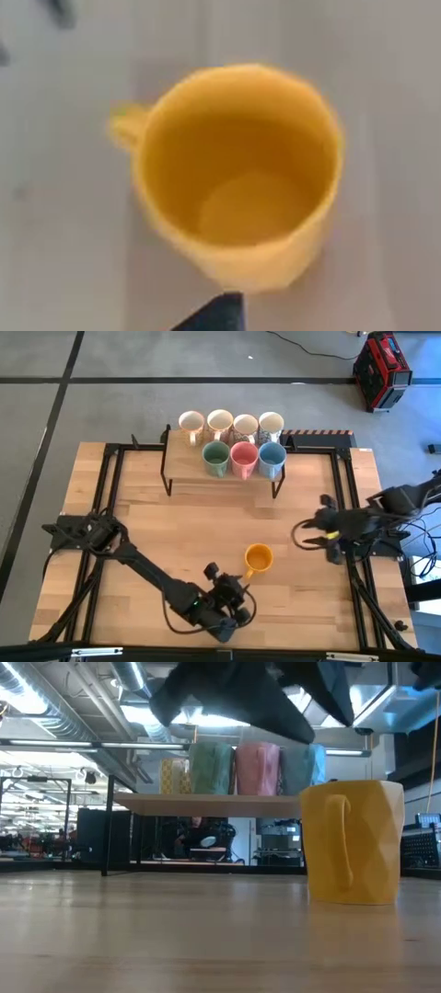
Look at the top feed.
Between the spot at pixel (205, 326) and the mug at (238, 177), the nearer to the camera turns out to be the spot at pixel (205, 326).
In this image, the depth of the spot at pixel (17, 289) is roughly 36.9 centimetres.
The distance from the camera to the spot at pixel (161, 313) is 35.1 centimetres.
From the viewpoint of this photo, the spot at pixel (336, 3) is 42.5 centimetres away.
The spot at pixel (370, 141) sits 37.9 centimetres from the camera.
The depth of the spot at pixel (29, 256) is 37.6 centimetres.
